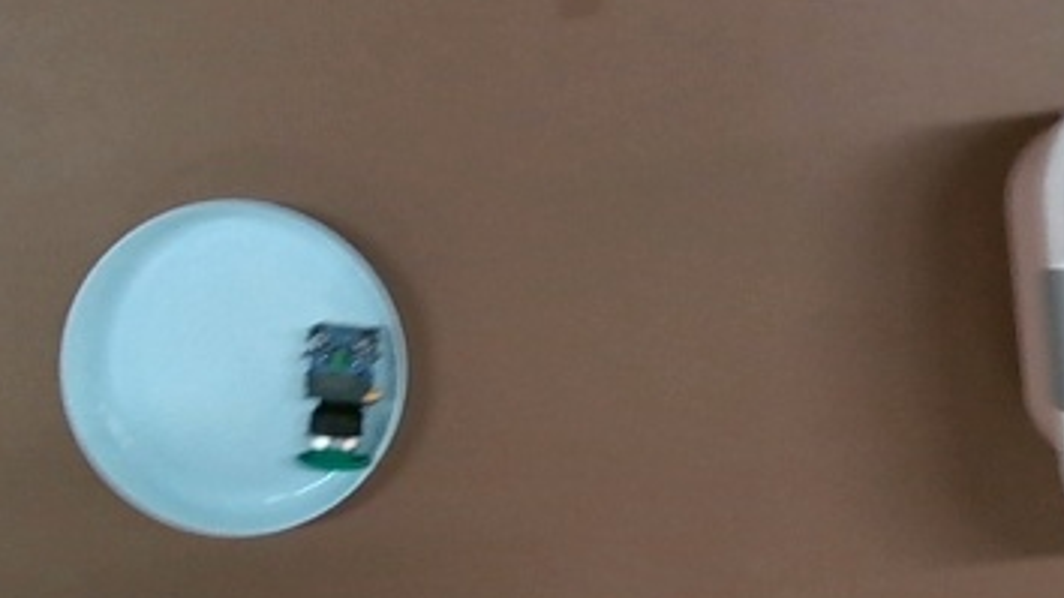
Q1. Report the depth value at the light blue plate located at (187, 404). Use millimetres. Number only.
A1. 652

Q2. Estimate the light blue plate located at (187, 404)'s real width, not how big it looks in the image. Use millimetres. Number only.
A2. 189

